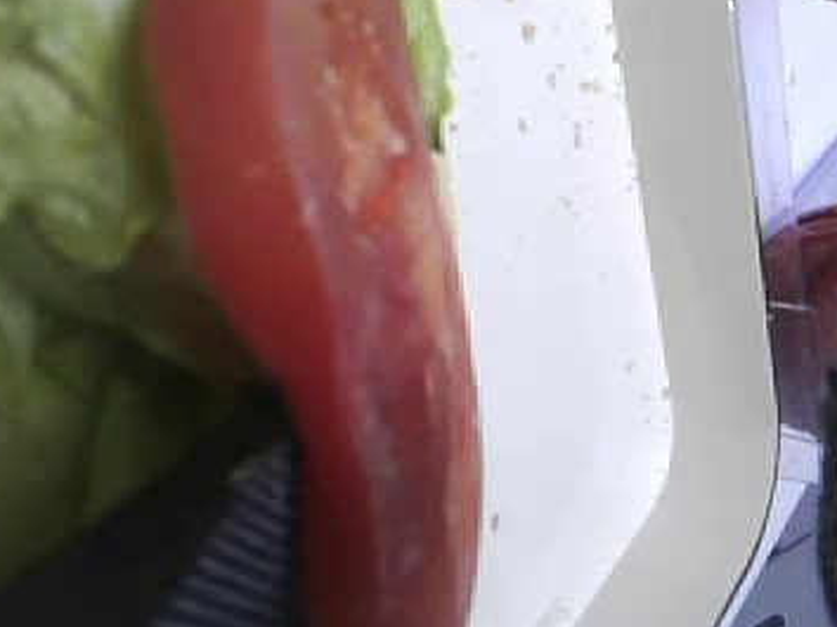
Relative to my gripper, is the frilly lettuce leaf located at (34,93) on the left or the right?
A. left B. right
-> A
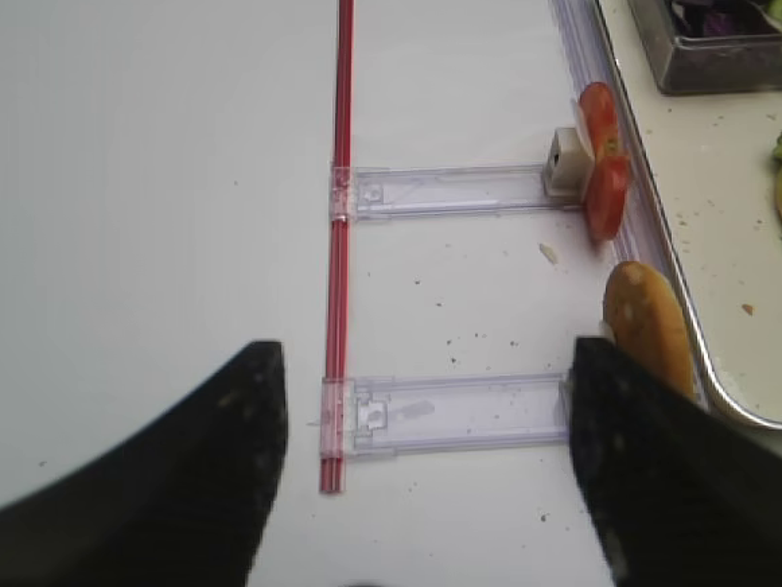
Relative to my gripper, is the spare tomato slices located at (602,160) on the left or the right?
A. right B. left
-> A
